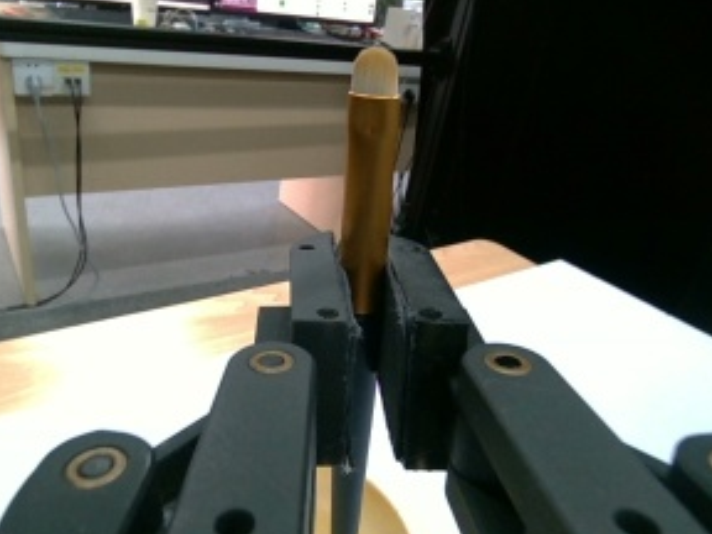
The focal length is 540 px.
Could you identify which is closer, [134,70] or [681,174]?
[681,174]

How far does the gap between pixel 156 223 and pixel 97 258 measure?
0.342 m

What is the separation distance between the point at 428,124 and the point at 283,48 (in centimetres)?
52.0

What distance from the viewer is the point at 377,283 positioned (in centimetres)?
9.9

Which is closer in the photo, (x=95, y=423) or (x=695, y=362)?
(x=95, y=423)

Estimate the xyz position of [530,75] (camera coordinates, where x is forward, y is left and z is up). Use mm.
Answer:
(1351, -419, 466)

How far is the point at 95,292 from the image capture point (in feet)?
5.137

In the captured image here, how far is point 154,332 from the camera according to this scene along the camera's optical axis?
413mm

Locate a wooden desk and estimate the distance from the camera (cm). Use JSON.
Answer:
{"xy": [149, 134], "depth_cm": 144.3}

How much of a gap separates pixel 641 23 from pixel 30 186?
57.64 inches

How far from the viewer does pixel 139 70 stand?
1.341 meters

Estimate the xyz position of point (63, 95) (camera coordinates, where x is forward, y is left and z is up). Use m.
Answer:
(1.247, 0.722, 0.425)

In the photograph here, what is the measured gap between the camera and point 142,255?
1.808m

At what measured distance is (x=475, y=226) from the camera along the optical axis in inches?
60.93

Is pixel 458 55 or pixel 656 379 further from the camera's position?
pixel 458 55

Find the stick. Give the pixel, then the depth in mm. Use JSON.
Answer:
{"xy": [372, 161], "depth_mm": 92}

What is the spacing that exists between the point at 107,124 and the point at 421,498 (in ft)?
4.476

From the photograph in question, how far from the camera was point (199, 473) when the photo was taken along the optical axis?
0.052m

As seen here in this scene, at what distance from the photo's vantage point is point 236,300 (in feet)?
1.569
